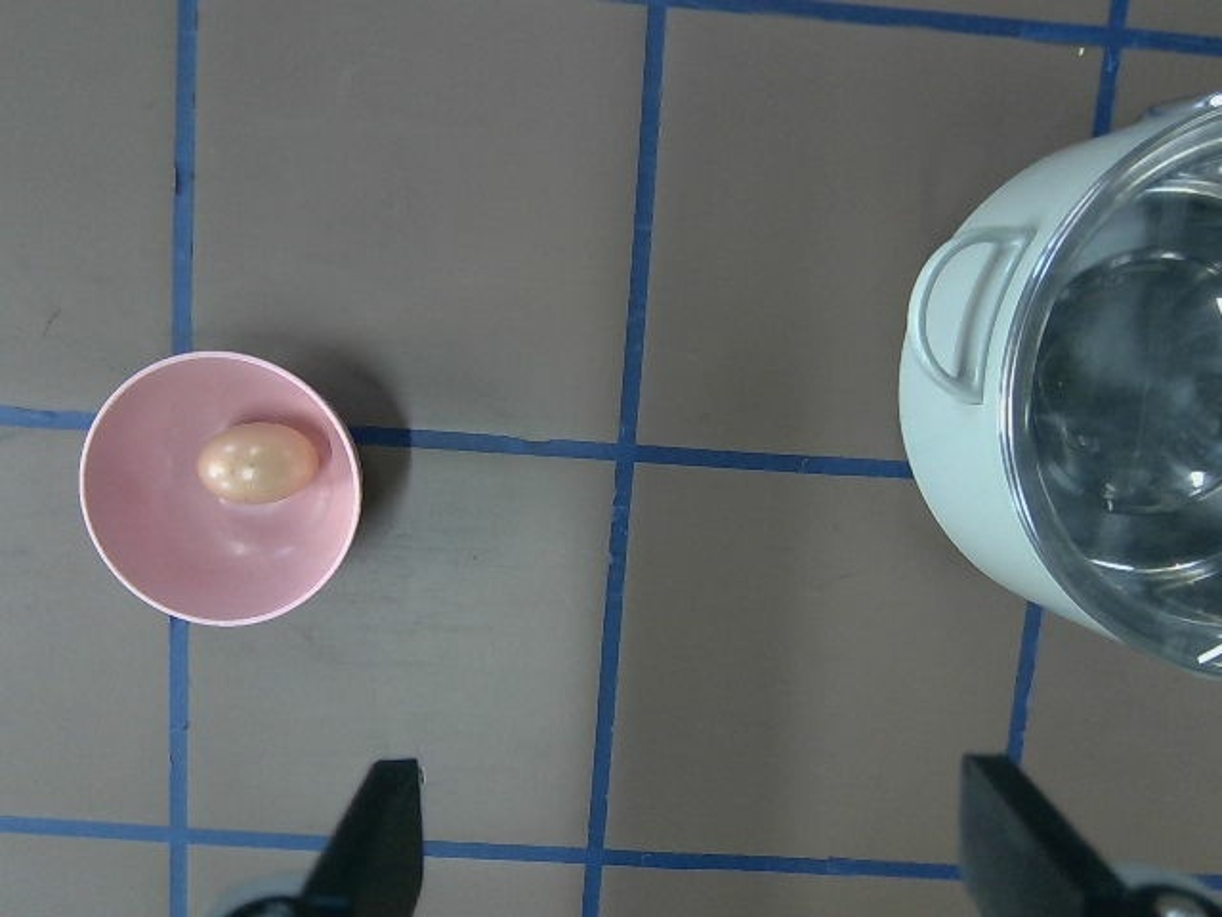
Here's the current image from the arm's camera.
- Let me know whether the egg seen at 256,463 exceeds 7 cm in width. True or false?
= false
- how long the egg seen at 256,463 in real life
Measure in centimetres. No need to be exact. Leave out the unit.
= 6
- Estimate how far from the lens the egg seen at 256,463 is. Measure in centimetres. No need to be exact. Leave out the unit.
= 44
